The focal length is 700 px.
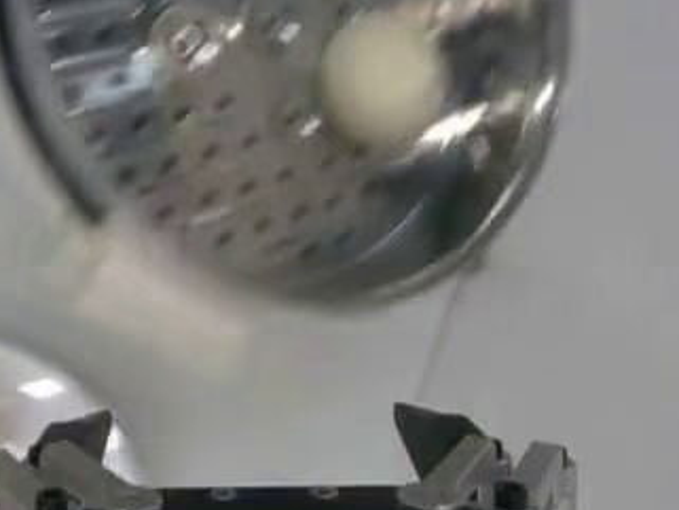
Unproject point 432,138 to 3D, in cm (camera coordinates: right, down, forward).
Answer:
(5.1, -6.6, 41.0)

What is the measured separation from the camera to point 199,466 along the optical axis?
0.51m

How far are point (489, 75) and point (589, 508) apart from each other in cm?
28.6

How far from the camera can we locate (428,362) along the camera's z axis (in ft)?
2.08

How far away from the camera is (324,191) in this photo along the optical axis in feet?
1.28

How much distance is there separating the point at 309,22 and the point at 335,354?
284mm

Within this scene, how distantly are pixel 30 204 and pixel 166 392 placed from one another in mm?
166

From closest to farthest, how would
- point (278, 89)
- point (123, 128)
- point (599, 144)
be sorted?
point (123, 128)
point (278, 89)
point (599, 144)

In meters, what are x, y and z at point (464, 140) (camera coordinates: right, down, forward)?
(0.068, -0.064, 0.410)

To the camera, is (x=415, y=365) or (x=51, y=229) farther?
(x=415, y=365)

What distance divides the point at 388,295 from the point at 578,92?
402 millimetres

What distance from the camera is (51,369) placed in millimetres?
426

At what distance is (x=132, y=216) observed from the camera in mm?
291

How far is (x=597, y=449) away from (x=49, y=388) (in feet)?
1.20

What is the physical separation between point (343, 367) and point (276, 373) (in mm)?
64

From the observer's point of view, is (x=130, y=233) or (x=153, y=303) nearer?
(x=130, y=233)

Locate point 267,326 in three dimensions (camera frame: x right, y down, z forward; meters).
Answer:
(-0.057, 0.056, 0.545)

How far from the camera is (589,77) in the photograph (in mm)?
650

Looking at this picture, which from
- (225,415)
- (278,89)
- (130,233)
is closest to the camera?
(130,233)

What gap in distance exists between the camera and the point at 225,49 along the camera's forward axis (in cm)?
36.1

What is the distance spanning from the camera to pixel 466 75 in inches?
16.25

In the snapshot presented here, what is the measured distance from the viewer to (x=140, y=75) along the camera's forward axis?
1.101ft

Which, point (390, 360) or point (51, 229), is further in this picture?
point (390, 360)
